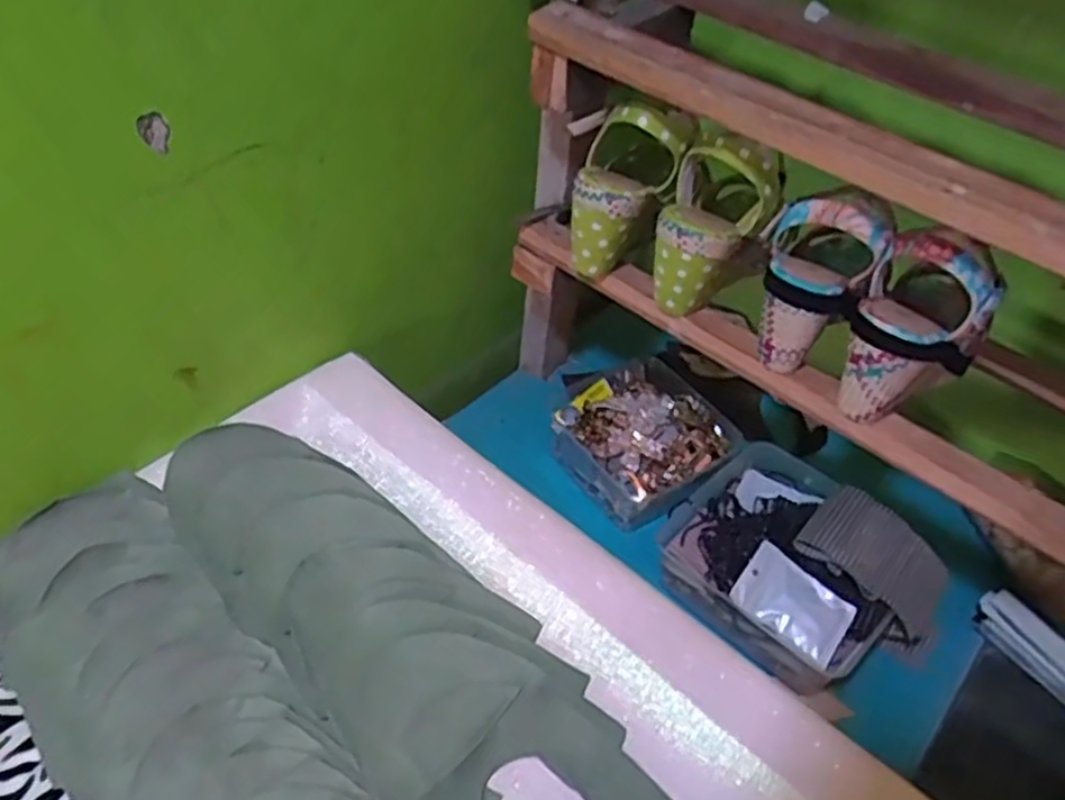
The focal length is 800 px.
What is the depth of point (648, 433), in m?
0.818
